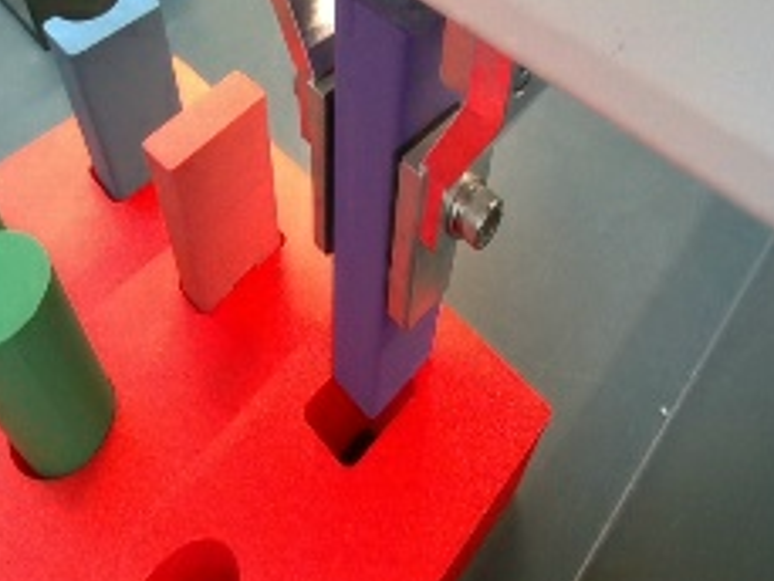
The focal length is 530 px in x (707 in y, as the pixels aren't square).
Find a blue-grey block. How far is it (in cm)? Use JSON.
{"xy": [116, 65], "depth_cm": 19.7}
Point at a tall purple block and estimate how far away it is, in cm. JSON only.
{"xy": [390, 45], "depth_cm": 10.5}
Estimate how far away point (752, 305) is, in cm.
25.0
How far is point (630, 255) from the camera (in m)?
0.28
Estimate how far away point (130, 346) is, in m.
0.19
